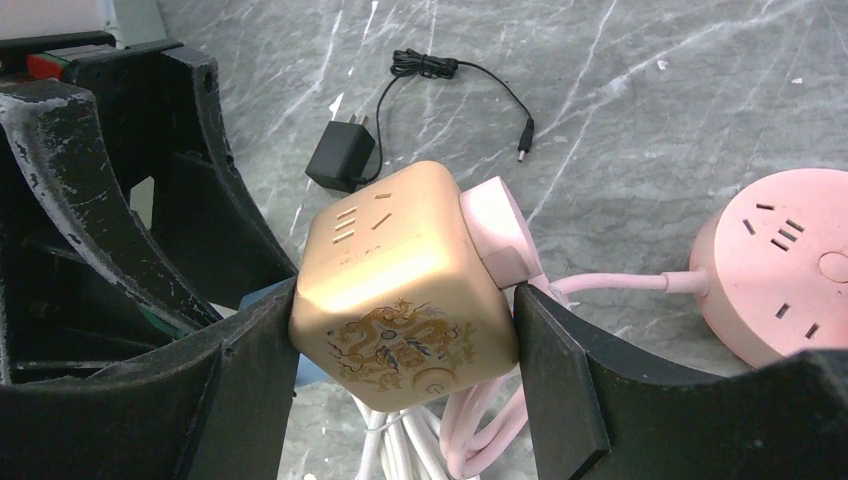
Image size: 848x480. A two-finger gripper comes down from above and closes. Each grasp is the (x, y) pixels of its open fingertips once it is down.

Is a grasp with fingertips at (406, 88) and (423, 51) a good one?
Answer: Yes

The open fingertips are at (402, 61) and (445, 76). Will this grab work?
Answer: No

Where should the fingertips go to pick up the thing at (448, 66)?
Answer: [[417, 85], [433, 52]]

